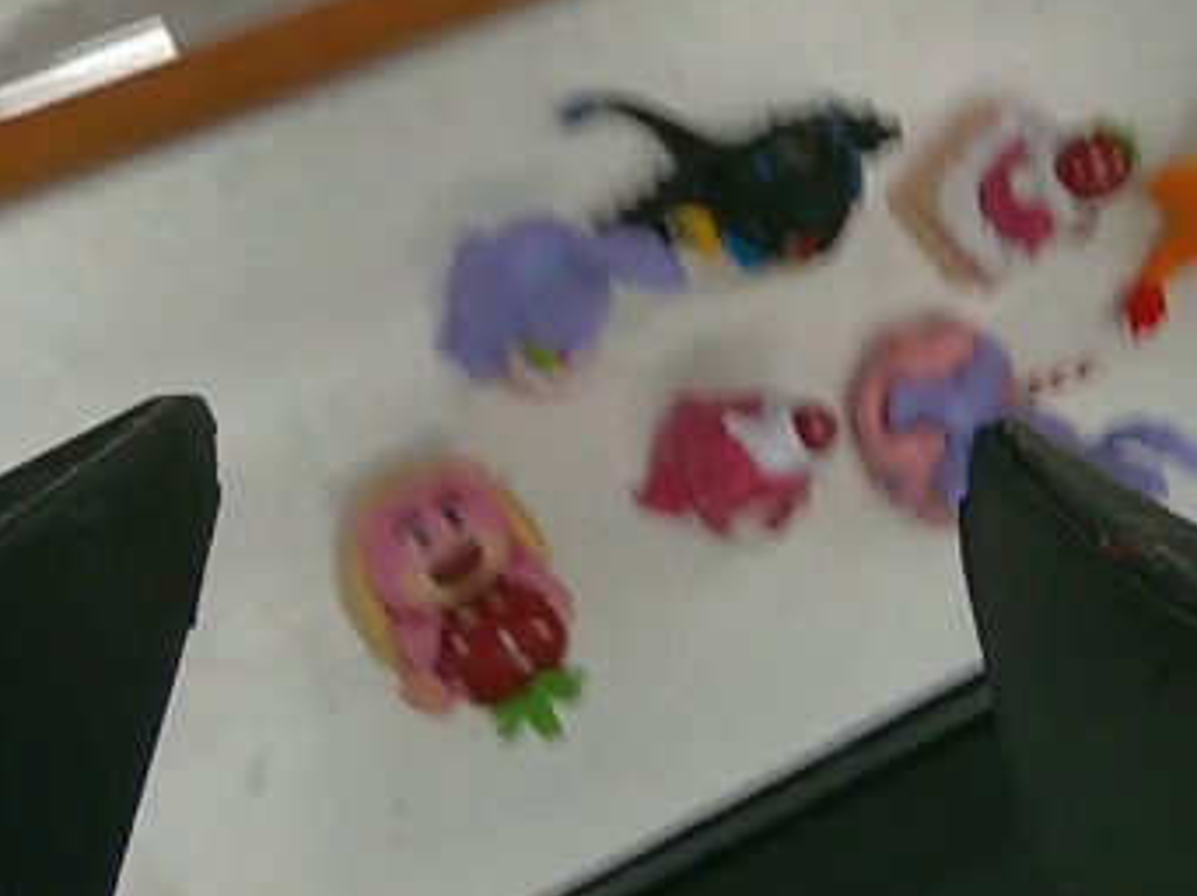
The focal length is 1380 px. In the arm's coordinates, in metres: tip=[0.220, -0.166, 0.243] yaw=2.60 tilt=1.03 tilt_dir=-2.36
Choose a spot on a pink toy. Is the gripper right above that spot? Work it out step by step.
Pink toy: at (733, 456)
Where the gripper would land: (300, 419)
Error right in the image ≈ 0.101 m
Error up in the image ≈ -0.009 m
Image right, in the arm's axes = (cos(yaw), sin(yaw)) = (cos(2.60), sin(2.60)) = (-0.857, 0.516)
Image up, in the arm's axes = (-sin(yaw), cos(yaw)) = (-0.516, -0.857)
Move = error right × image right + error up × image up = 0.101 × (-0.857, 0.516) + (-0.009) × (-0.516, -0.857) = (-0.082, 0.060) m
New position = tip + move = (0.220, -0.166) + (-0.082, 0.060) = (0.138, -0.106) m
Distance to move = √((-0.082)² + 0.060²) = 0.102 m
Lined up (within 0.02 m)? 0.102 ≥ 0.02, so no
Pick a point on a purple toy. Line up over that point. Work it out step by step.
Purple toy: at (533, 281)
Where the gripper would land: (300, 419)
Error right in the image ≈ 0.045 m
Error up in the image ≈ 0.033 m
Image right, in the arm's axes = (cos(yaw), sin(yaw)) = (cos(2.60), sin(2.60)) = (-0.857, 0.516)
Image up, in the arm's axes = (-sin(yaw), cos(yaw)) = (-0.516, -0.857)
Move = error right × image right + error up × image up = 0.045 × (-0.857, 0.516) + 0.033 × (-0.516, -0.857) = (-0.056, -0.005) m
New position = tip + move = (0.220, -0.166) + (-0.056, -0.005) = (0.164, -0.171) m
Distance to move = √((-0.056)² + (-0.005)²) = 0.056 m
Lined up to begin with (within 0.02 m)? 0.056 ≥ 0.02, so no
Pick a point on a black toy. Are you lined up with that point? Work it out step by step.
Black toy: at (764, 197)
Where the gripper would land: (300, 419)
Error right in the image ≈ 0.105 m
Error up in the image ≈ 0.056 m
Image right, in the arm's axes = (cos(yaw), sin(yaw)) = (cos(2.60), sin(2.60)) = (-0.857, 0.516)
Image up, in the arm's axes = (-sin(yaw), cos(yaw)) = (-0.516, -0.857)
Move = error right × image right + error up × image up = 0.105 × (-0.857, 0.516) + 0.056 × (-0.516, -0.857) = (-0.119, 0.006) m
New position = tip + move = (0.220, -0.166) + (-0.119, 0.006) = (0.101, -0.160) m
Distance to move = √((-0.119)² + 0.006²) = 0.119 m
Lined up (within 0.02 m)? 0.119 ≥ 0.02, so no
